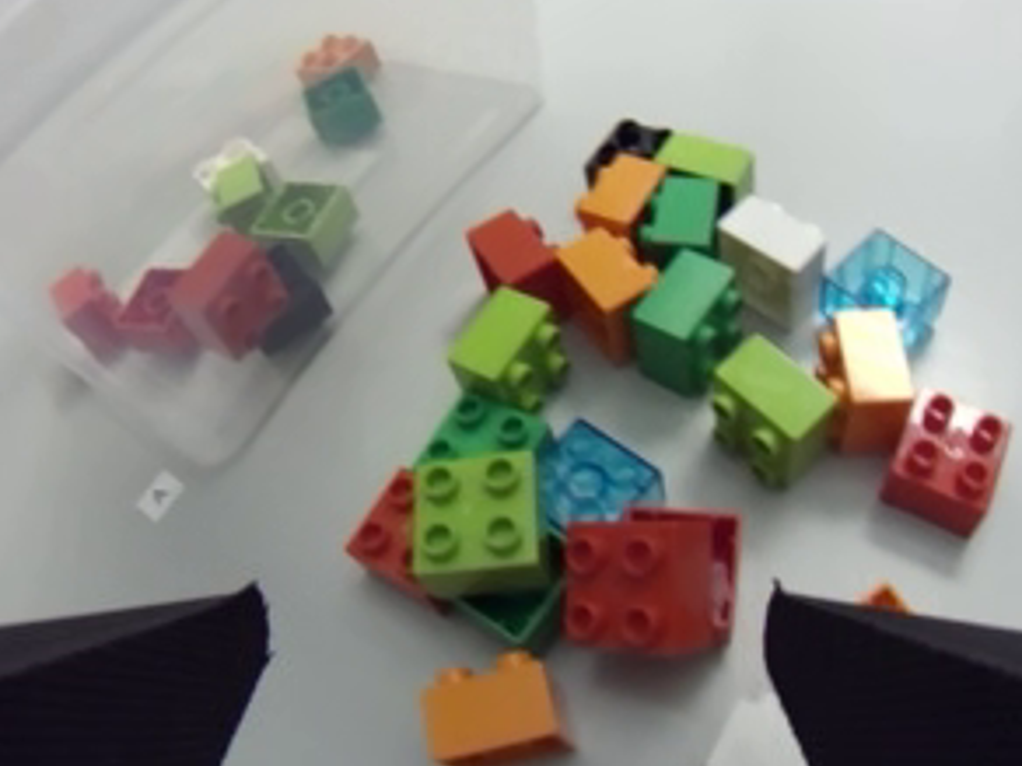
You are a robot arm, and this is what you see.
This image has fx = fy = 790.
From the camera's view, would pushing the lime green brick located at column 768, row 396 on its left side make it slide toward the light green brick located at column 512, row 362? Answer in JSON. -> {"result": "no"}
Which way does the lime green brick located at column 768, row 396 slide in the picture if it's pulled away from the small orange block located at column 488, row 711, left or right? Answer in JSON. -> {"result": "right"}
